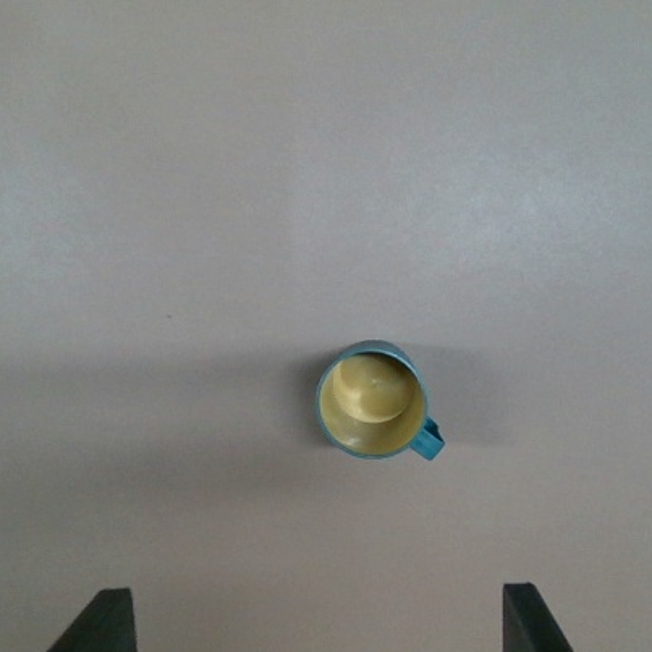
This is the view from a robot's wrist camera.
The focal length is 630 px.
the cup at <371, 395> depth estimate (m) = 0.552
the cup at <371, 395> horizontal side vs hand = right
